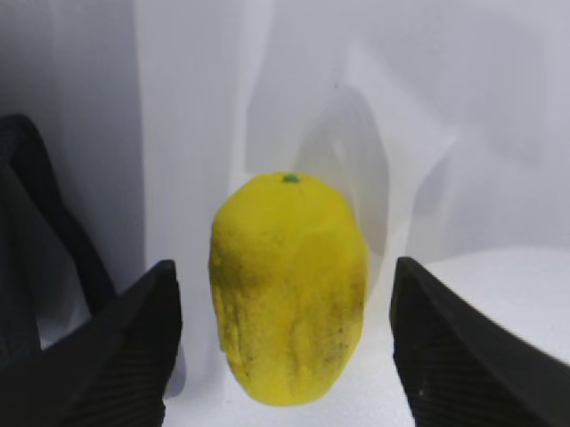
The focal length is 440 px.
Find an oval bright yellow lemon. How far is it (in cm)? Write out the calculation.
Location: (289, 288)
Endpoints: (289, 173), (289, 405)
Apparent span = 405 - 173 = 232 px
Physical span ≈ 6.7 cm
Distance = focal length * physical span / apparent span = 440 * 6.7 / 232 = 12.7 cm
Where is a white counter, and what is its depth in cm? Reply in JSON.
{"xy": [445, 133], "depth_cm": 12.3}
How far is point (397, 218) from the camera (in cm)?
13.5
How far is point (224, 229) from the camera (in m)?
0.123
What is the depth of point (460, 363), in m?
0.079
